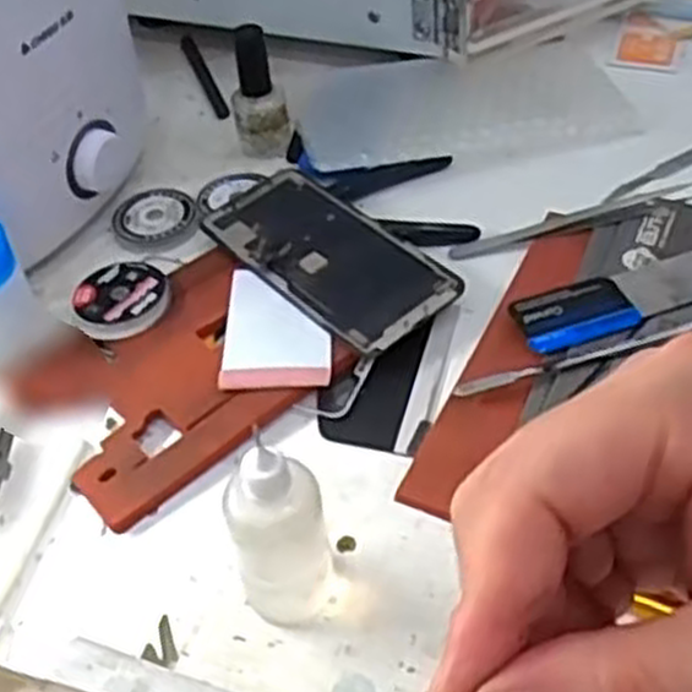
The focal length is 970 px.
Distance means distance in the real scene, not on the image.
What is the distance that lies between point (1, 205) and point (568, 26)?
1.207 feet

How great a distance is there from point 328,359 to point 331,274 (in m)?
0.05

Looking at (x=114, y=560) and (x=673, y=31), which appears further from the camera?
(x=673, y=31)

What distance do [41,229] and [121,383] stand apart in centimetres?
9.8

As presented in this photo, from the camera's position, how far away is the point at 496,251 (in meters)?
0.50

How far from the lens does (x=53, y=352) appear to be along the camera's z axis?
1.497 ft

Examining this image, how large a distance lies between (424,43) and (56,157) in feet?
0.78

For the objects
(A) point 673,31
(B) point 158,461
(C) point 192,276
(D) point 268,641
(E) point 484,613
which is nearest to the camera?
(E) point 484,613

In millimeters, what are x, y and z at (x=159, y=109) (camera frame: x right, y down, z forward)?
(-121, -153, 616)

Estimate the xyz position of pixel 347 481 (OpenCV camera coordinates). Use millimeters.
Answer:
(0, 56, 415)

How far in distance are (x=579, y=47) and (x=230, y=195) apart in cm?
25.2

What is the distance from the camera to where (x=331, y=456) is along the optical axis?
424 mm

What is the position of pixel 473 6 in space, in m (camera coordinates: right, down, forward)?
(0.074, -0.197, 0.549)

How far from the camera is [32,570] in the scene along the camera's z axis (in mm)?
398

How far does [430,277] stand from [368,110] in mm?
123

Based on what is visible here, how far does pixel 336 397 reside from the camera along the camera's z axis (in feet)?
1.44

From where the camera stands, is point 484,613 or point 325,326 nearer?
point 484,613

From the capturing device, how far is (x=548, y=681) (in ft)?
0.58

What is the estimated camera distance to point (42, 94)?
1.499 feet

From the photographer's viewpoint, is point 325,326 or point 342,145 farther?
point 342,145

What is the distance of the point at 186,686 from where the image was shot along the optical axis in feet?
0.91

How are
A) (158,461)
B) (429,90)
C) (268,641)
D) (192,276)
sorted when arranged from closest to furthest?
(268,641), (158,461), (192,276), (429,90)

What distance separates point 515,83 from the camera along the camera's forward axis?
578 mm
